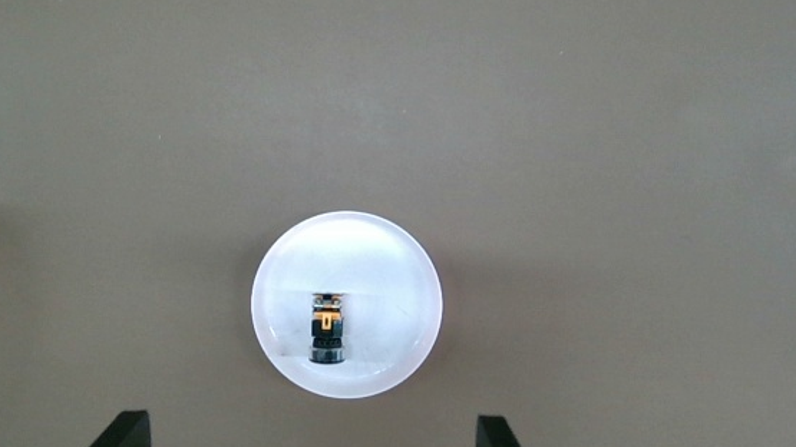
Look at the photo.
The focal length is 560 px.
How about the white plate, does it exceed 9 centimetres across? yes
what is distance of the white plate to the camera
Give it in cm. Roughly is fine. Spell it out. fifty-four centimetres
